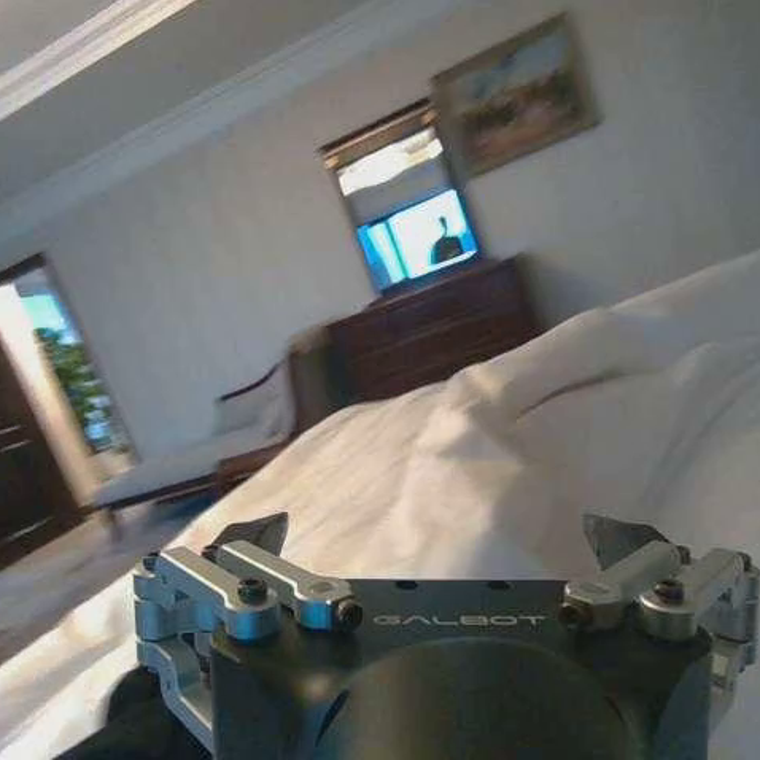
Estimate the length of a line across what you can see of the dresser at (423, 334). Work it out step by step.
True size ≈ 111.2 cm
Edge pixels: (343, 364), (528, 296)
Size in pixels = √((528 - 343)² + (364 - 296)²) = 197 px
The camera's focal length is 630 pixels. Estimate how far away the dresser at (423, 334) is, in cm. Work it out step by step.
Depth = focal length × true size / size in pixels = 630 × 111.2 / 197 = 355.6 cm
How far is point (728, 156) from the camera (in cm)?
325.4
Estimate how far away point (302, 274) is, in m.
4.037
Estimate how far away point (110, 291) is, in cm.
445.3
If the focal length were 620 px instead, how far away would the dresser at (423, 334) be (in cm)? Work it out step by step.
Depth = focal length × true size / size in pixels = 620 × 111.2 / 197 = 350.0 cm
